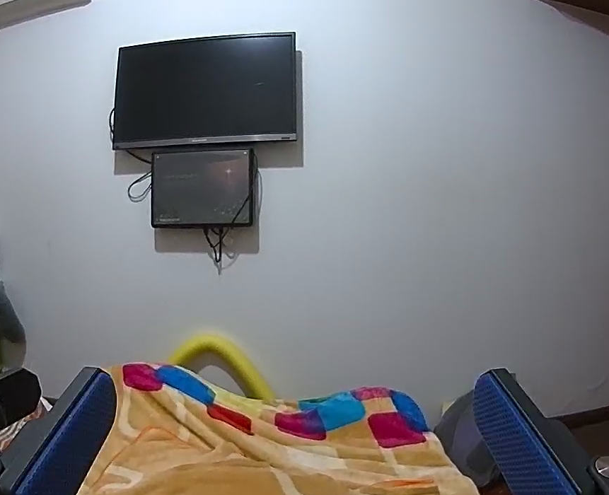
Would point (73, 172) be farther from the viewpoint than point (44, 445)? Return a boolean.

true

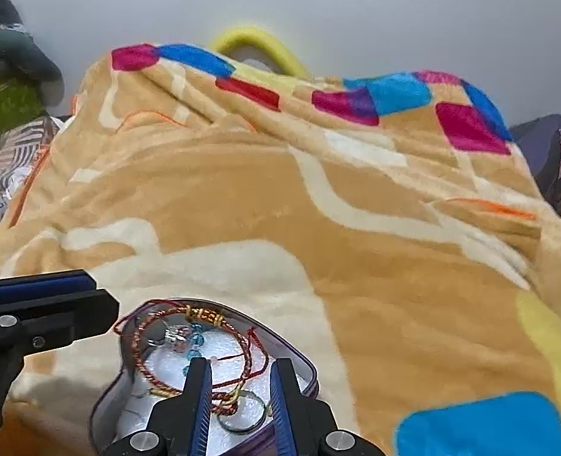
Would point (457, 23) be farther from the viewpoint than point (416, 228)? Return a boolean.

true

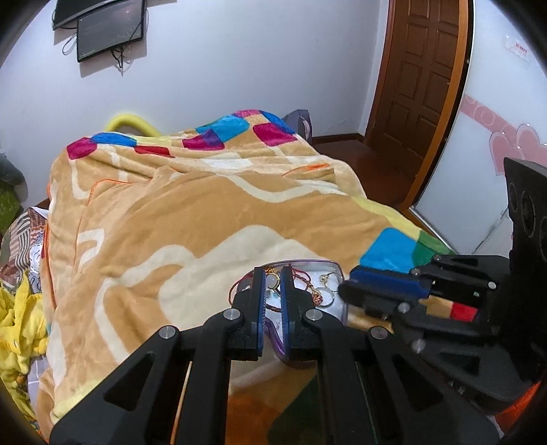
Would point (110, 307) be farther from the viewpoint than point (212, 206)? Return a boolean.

false

